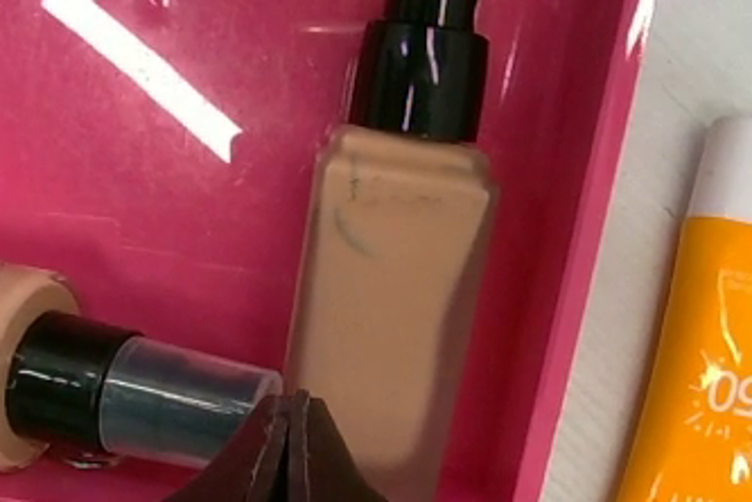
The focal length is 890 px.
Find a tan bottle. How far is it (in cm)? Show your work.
Position in the image: (400, 222)
Edges: (309, 215), (487, 247)
Size in the image = sqrt((487 - 309)^2 + (247 - 215)^2) = 181 px
True size: about 3.1 cm
Distance from the camera = focal length * true size / size in the image = 890 * 3.1 / 181 = 15.2 cm
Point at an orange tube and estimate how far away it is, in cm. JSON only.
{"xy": [696, 498], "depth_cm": 22.4}
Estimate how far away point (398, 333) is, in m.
0.157
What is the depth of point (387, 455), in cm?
16.4
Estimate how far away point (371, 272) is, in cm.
15.4
